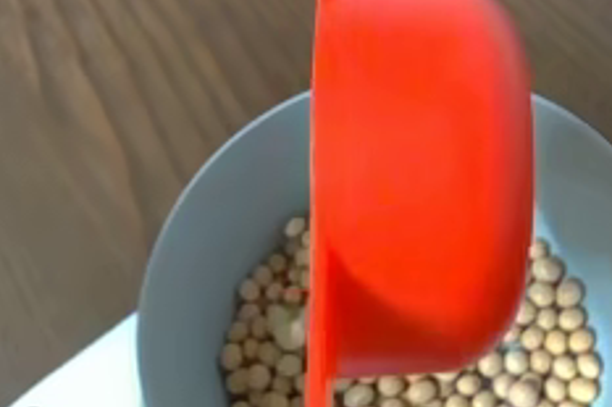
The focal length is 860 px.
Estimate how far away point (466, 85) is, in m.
0.102
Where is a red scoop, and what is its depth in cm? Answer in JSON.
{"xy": [424, 161], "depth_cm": 9.8}
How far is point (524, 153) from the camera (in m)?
0.103
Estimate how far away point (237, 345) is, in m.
0.224
